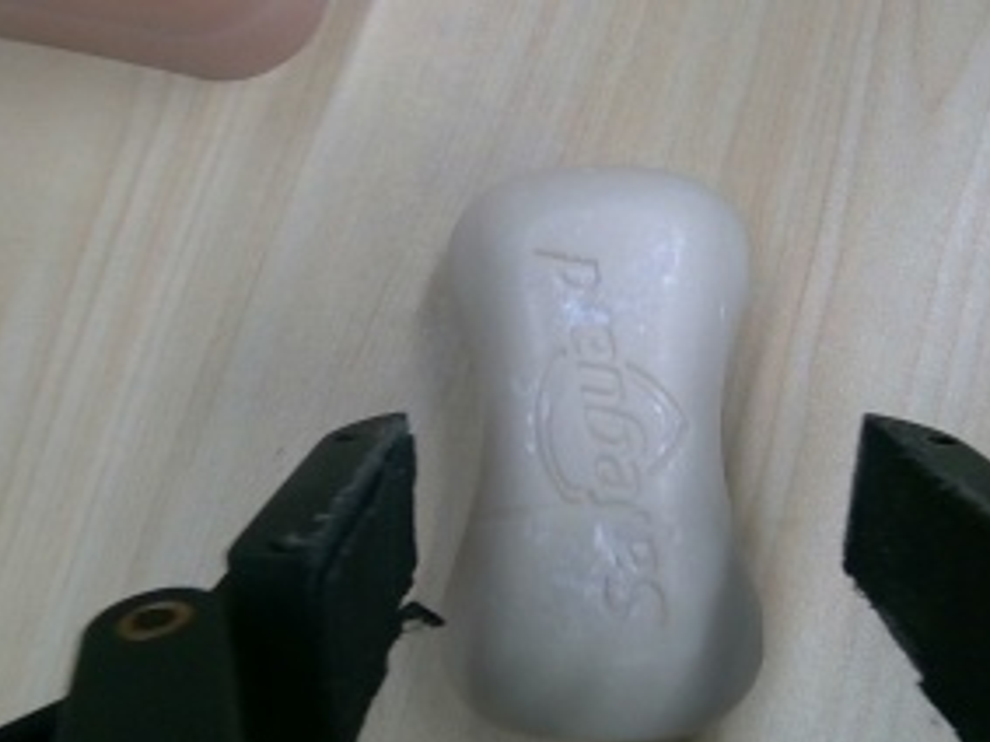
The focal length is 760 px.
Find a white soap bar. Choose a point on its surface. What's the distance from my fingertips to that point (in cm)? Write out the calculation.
Where the fingertips would meet: pixel (631, 470), depth ≈ 11.4 cm
White soap bar: pixel (606, 617), depth ≈ 10.9 cm
Forward = object depth - fingertip depth = 10.9 - 11.4 = -0.5 cm
Right of the fingertips ≈ -0.4 cm
Down from the fingertips ≈ 2.1 cm
Total distance = √(forward² + right² + down²) = √((-0.5)² + (-0.4)² + 2.1²) = 2.2 cm
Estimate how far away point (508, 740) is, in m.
0.137
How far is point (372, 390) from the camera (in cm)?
14.7
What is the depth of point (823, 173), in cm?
15.1
